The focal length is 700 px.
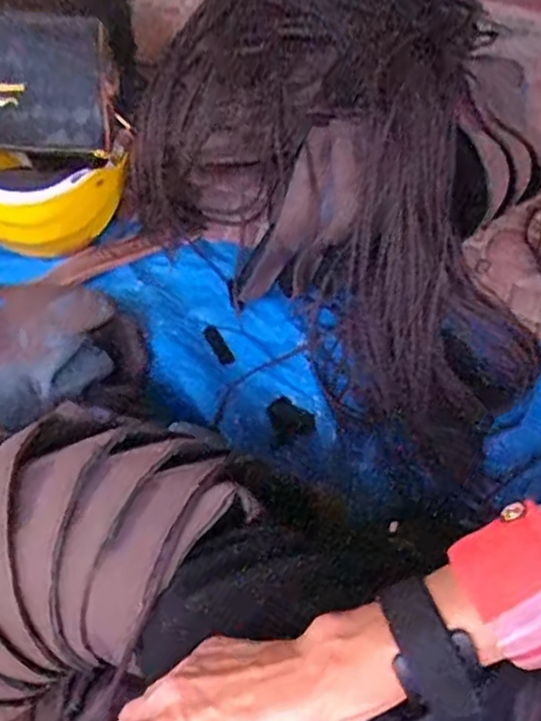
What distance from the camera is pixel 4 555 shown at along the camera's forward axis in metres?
0.42

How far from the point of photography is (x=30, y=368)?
71.8 centimetres

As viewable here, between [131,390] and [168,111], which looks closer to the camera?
[131,390]

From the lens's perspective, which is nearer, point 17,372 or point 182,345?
point 17,372

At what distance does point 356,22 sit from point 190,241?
0.32 meters

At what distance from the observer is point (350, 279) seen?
0.84 meters

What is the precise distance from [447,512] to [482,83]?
517 mm

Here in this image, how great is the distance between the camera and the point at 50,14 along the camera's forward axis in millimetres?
810

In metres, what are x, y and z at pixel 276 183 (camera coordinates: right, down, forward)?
(0.008, -0.214, 0.898)

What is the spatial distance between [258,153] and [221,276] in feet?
0.51

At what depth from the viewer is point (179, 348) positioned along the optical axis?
0.85 meters

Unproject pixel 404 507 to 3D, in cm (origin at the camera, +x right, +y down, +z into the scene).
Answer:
(15.5, 17.1, 79.4)

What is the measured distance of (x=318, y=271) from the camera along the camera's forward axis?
86.1 cm

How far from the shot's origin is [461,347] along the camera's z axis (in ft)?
2.68

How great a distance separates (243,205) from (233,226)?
1.18 inches

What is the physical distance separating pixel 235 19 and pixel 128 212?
247 mm

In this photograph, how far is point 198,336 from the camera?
2.884 ft

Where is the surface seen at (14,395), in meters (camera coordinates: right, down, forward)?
(-0.251, 0.036, 0.703)

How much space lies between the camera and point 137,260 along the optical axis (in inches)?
36.42

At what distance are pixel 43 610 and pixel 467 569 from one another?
260 mm

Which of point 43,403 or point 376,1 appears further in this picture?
point 376,1
